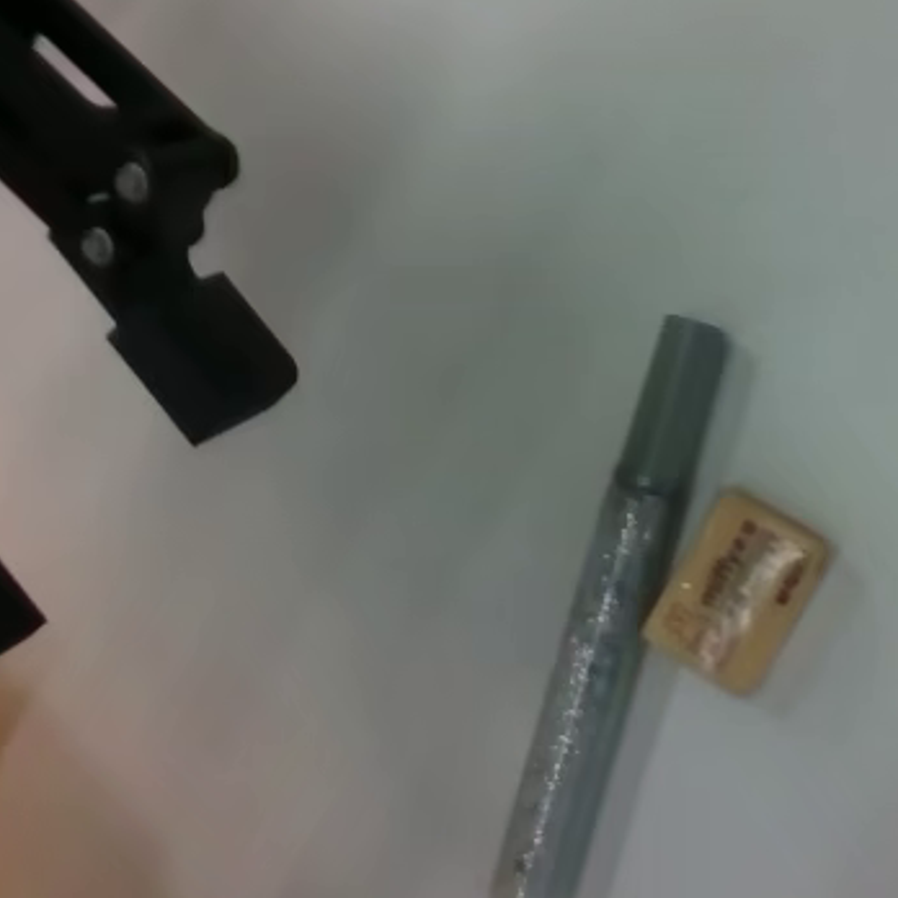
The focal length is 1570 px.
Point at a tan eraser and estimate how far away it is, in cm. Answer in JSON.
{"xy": [728, 607], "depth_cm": 28.4}
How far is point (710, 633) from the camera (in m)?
0.284
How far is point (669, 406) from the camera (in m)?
0.290
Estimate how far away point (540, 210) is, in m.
0.316
